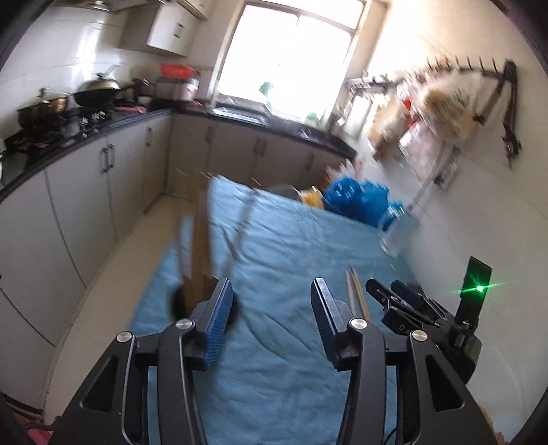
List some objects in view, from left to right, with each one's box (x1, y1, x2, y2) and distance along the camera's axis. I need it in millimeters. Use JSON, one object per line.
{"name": "rice cooker", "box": [155, 77, 199, 102], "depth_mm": 1165}
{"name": "yellow object", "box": [300, 186, 324, 209], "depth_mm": 1007}
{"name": "blue plastic bag", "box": [324, 177, 403, 228], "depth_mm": 848}
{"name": "clear glass pitcher", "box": [378, 207, 421, 257], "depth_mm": 604}
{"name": "clear plastic bag", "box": [399, 120, 442, 181], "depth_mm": 675}

